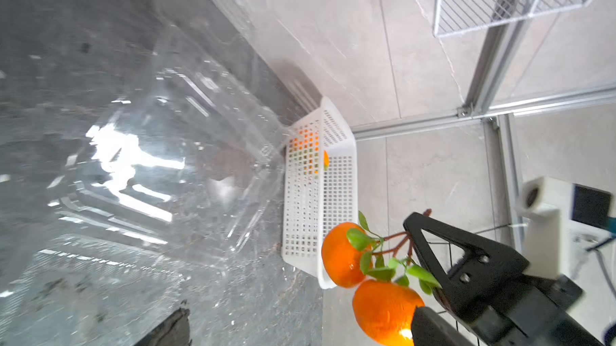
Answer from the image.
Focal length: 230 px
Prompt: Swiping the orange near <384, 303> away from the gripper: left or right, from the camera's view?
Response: right

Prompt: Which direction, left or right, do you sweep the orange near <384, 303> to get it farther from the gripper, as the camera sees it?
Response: right

